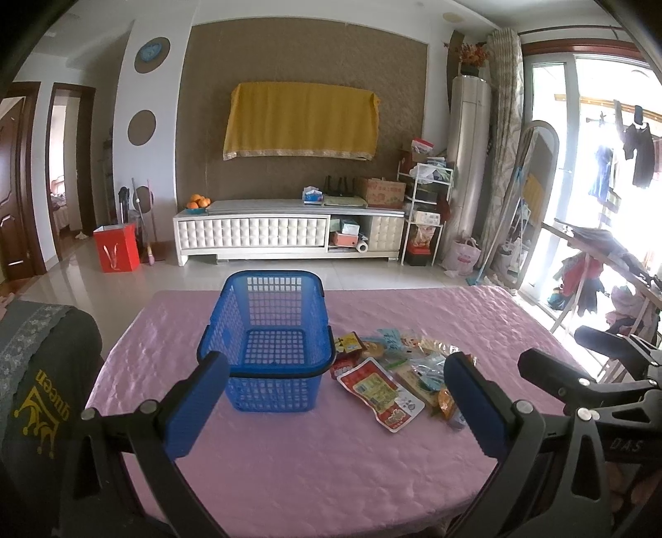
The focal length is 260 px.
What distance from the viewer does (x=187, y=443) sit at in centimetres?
6.2

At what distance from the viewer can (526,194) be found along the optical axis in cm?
176.5

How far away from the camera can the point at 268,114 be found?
4.756 ft

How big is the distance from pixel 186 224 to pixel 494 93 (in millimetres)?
2553

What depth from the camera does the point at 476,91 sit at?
1.312 meters

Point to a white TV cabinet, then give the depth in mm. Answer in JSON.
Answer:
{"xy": [290, 232], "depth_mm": 1646}

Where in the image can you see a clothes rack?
[619, 268]

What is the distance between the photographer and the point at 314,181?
70.91 inches

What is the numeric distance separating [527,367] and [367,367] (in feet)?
1.108

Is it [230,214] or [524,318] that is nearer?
[524,318]

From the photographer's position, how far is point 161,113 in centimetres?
126.7

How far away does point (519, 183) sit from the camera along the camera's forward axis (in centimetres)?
154.8

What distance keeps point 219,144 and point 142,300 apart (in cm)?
119.2

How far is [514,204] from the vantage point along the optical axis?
166.3 centimetres

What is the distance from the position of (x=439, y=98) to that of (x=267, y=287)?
6.915ft

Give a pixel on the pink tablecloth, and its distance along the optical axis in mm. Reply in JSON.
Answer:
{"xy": [314, 455], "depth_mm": 278}

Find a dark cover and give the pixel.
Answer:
(37, 372)

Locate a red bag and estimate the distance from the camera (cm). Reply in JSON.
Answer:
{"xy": [118, 248], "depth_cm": 130.1}

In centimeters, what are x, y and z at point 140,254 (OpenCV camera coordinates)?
(-149.4, -16.8, 153.7)

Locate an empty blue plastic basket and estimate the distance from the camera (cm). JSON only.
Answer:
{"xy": [269, 332], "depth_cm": 49.2}

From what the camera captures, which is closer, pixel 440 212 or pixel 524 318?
pixel 524 318

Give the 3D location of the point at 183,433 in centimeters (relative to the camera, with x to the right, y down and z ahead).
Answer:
(-5.1, 5.3, 6.2)

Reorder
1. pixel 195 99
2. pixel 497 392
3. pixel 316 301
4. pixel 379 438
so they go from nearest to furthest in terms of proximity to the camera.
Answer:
pixel 497 392 < pixel 379 438 < pixel 316 301 < pixel 195 99
